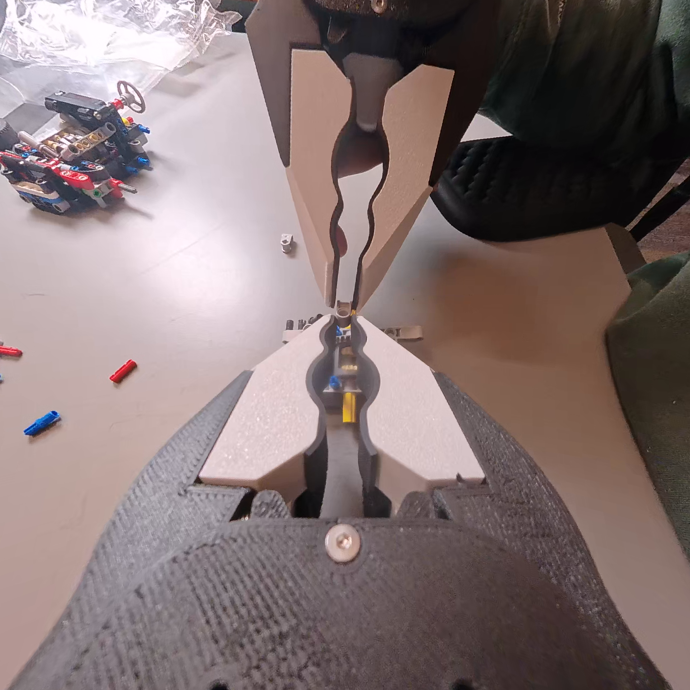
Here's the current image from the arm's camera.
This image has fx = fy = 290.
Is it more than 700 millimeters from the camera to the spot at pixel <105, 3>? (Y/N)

N.

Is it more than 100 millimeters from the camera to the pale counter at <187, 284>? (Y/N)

Y.

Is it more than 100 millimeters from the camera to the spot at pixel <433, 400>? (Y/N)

N.

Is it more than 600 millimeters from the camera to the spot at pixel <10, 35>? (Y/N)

N.

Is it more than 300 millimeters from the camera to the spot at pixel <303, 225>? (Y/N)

N.

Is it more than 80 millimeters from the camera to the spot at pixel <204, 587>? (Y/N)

N.

